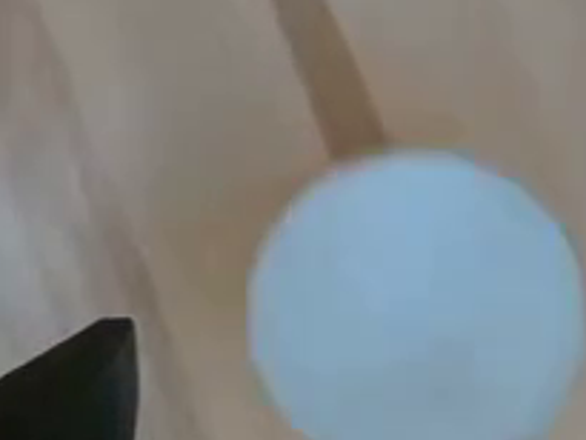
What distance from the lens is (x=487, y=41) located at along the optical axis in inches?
7.33

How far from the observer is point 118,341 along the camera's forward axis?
10.0 cm

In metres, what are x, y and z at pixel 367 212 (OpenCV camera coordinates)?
(0.010, -0.001, 0.126)

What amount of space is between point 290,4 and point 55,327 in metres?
0.082

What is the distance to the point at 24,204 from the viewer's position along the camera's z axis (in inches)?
7.53

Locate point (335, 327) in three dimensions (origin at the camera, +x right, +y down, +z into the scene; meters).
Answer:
(0.006, 0.015, 0.128)

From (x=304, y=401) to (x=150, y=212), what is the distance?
0.074m

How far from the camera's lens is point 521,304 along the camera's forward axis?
127 millimetres

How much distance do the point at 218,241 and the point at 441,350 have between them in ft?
0.244

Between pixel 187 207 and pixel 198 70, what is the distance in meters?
0.028

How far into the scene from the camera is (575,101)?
0.188 metres

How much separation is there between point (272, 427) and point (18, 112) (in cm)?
8.4

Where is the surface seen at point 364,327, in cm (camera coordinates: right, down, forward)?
(1.0, 1.5, 12.8)

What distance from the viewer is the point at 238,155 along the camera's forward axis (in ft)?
0.622

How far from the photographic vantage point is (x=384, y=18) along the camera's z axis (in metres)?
0.186

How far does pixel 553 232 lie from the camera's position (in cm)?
12.6

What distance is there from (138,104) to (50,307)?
46mm

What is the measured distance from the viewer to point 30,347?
7.67 inches

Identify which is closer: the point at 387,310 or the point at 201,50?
the point at 387,310
